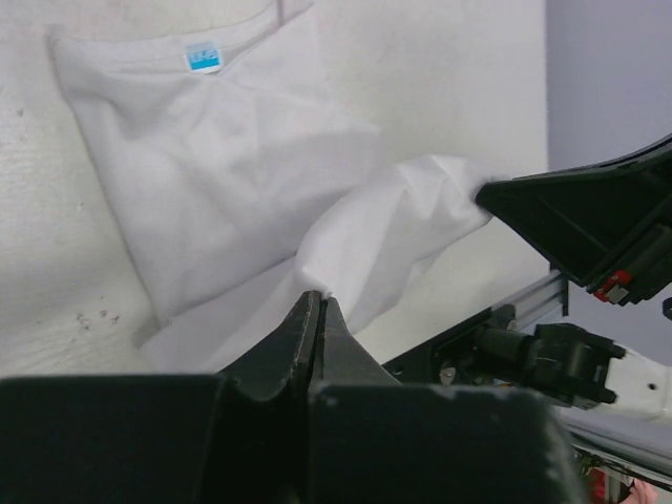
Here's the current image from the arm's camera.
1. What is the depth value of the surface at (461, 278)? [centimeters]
Looks like 50.2 centimeters.
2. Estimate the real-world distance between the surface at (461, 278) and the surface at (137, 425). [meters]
The distance is about 0.501 meters.
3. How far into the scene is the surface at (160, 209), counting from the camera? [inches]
It's about 10.2 inches away.
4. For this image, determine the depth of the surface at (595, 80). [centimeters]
Around 63.0 centimeters.
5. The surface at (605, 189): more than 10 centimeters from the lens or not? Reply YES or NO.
YES
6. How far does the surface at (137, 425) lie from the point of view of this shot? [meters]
Maybe 0.031 meters.
